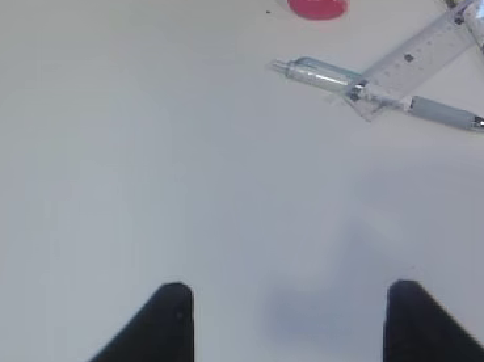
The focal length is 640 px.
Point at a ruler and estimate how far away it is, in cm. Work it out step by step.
Pixel: (421, 55)
Opposite edges: (429, 25), (453, 58)
Span in the image = √((453 − 429)² + (58 − 25)²) = 41 px
Real span ≈ 2.9 cm
Depth = focal length × real span / span in the image = 640 × 2.9 / 41 = 45.3 cm
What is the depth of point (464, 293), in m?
0.362
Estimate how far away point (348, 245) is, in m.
0.371
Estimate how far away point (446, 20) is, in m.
0.449
